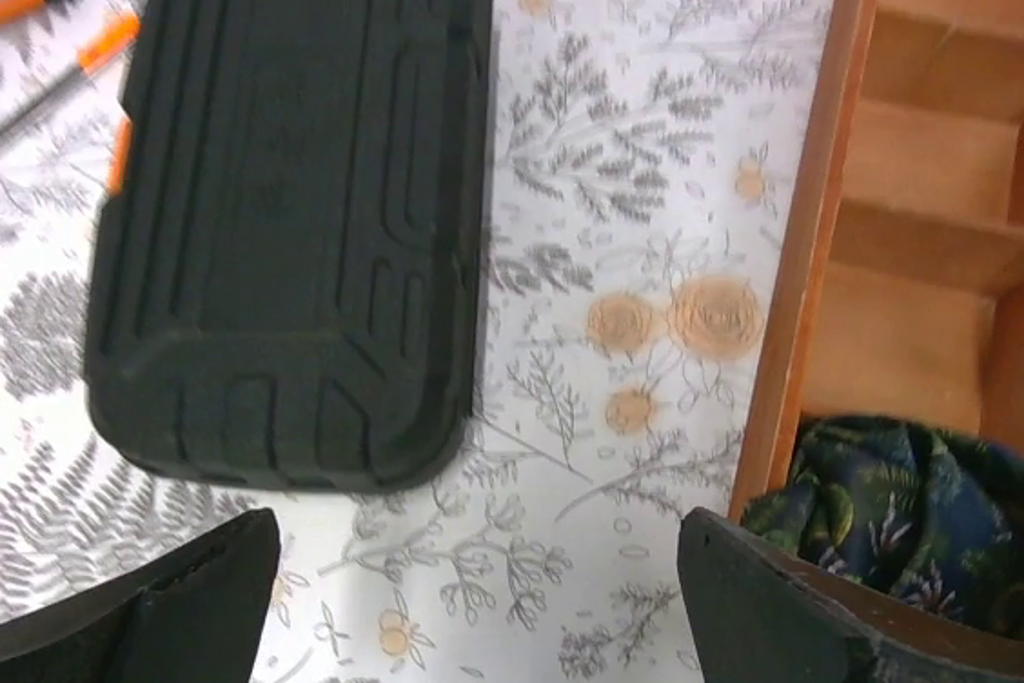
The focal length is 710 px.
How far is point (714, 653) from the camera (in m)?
0.127
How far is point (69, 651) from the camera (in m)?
0.077
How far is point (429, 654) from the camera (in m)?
0.281
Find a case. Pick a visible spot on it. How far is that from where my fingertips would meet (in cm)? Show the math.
Where the fingertips would meet: at (475, 527), depth ≈ 14.9 cm
Case: at (284, 302), depth ≈ 24.6 cm
Ahead = object depth − fingertip depth = 24.6 − 14.9 = 9.7 cm
Right of the fingertips ≈ -6.7 cm
Down from the fingertips ≈ -6.6 cm
Distance = √(ahead² + right² + down²) = √(9.7² + (-6.7)² + (-6.6)²) = 13.5 cm
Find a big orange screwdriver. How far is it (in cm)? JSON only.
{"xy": [82, 71], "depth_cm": 35.7}
